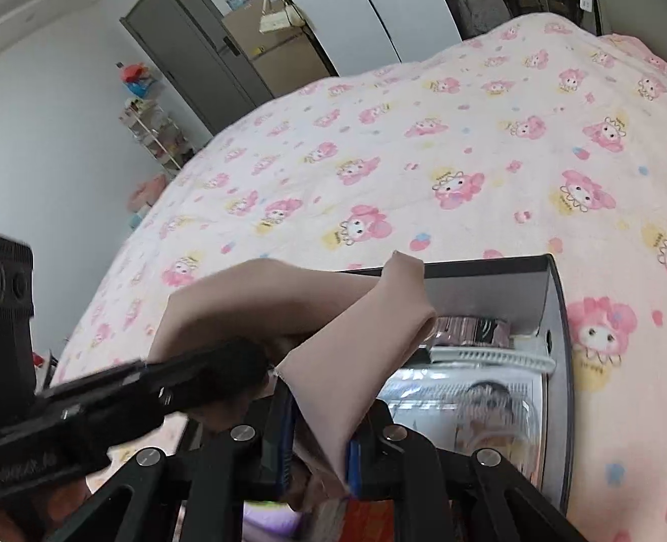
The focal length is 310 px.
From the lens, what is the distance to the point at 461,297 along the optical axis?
24.8 cm

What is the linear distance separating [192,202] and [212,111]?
2339 millimetres

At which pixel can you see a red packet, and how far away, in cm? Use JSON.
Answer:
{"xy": [362, 533], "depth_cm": 17.2}

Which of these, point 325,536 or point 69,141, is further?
point 69,141

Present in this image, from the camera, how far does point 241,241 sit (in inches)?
22.86

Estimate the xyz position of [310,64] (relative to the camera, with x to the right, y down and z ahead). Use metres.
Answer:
(-0.129, -1.316, 1.654)

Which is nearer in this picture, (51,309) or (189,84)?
(51,309)

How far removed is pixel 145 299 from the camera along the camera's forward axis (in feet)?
1.885

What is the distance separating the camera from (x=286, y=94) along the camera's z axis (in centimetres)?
187.6

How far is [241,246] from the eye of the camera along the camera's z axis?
567 millimetres

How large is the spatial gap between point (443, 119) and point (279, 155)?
16.85 inches

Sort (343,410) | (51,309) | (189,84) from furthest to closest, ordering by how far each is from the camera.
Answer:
(189,84)
(51,309)
(343,410)

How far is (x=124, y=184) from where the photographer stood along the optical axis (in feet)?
6.498

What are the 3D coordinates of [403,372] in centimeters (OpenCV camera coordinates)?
(6.2, 8.8, 25.7)

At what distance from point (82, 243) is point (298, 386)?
7.833ft

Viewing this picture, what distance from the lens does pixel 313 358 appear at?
8.4 cm

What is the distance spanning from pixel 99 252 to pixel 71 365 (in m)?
1.591

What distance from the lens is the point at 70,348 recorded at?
689 millimetres
